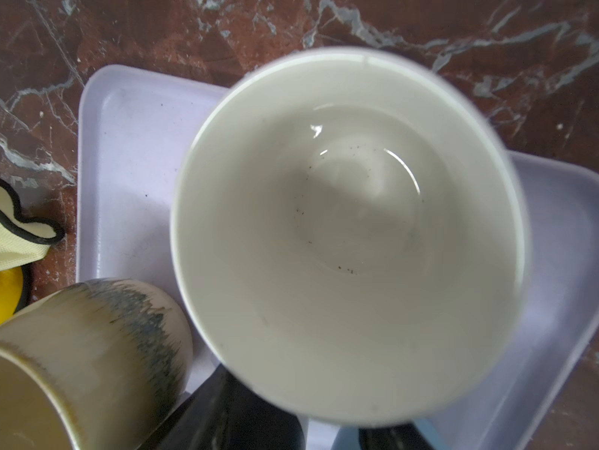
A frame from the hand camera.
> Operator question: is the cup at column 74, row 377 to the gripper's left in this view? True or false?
True.
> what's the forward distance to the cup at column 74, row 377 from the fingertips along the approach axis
~1.1 cm.
